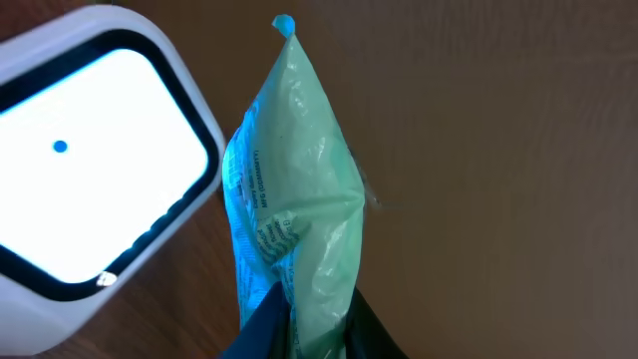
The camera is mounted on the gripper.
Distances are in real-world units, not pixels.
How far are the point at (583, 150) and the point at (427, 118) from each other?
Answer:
approx. 8.5 centimeters
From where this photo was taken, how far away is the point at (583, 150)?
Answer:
approx. 17.6 centimeters
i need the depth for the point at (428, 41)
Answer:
approx. 16.1 centimeters
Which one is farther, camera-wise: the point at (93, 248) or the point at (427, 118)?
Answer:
the point at (427, 118)
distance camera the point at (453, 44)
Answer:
approx. 15.9 centimeters
